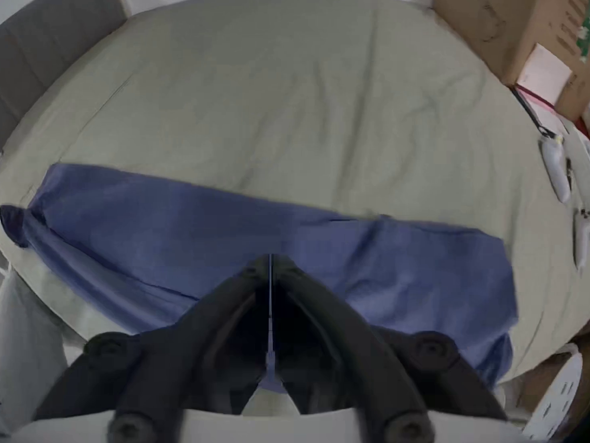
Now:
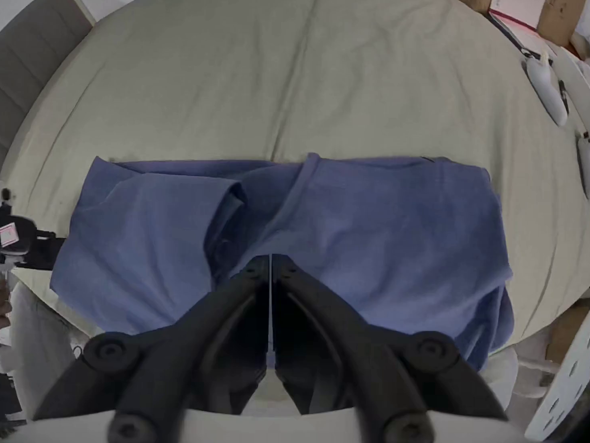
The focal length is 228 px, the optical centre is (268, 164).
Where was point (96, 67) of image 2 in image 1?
[134, 63]
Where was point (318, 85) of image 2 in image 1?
[380, 145]
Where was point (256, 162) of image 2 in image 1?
[326, 212]
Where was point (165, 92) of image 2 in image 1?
[221, 114]
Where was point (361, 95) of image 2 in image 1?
[415, 162]
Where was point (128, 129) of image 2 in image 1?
[176, 144]
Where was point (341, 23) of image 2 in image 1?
[396, 84]
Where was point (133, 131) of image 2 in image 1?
[182, 148]
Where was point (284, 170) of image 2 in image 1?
[354, 225]
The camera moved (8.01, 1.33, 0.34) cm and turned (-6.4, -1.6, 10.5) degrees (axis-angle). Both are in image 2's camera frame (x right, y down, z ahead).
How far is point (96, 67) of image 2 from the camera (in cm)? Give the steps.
In image 1: (134, 63)
Lens distortion: too large to triangulate
Depth by eye ≈ 45.1 cm
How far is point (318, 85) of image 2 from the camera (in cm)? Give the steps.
In image 1: (380, 145)
Lens distortion: too large to triangulate
Depth by eye ≈ 24.9 cm
